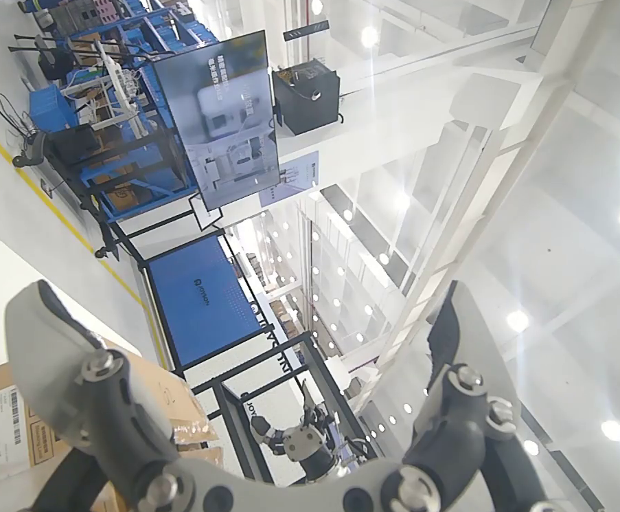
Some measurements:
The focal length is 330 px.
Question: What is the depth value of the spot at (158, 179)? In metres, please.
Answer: 3.164 m

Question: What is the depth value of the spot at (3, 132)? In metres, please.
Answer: 1.918 m

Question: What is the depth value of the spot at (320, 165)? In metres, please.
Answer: 4.243 m

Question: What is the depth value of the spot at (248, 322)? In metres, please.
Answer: 3.447 m

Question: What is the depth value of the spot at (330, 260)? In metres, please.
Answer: 8.199 m

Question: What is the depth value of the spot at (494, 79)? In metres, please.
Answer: 4.394 m

